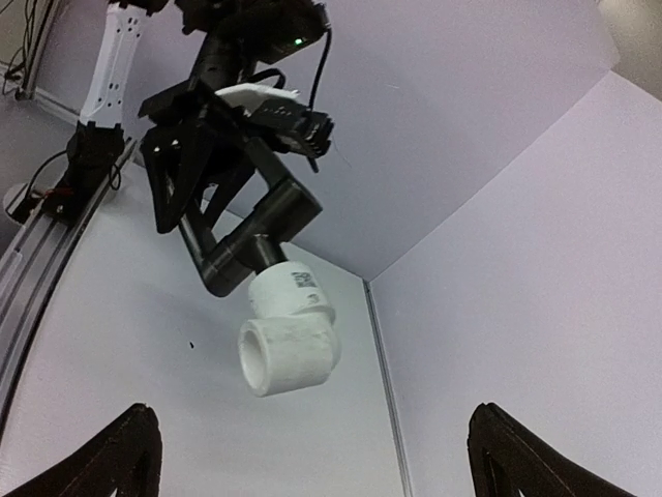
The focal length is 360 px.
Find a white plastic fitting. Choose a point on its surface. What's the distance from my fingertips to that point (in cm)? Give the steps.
Where the fingertips would meet: at (331, 427), depth ≈ 9.4 cm
White plastic fitting: at (288, 346), depth ≈ 14.4 cm
Forward = object depth - fingertip depth = 14.4 - 9.4 = 5.0 cm
Right of the fingertips ≈ -1.7 cm
Down from the fingertips ≈ -1.1 cm
Distance = √(forward² + right² + down²) = √(5.0² + (-1.7)² + (-1.1)²) = 5.4 cm
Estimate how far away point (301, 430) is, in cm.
57.0
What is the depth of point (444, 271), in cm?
87.0
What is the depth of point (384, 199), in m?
0.87
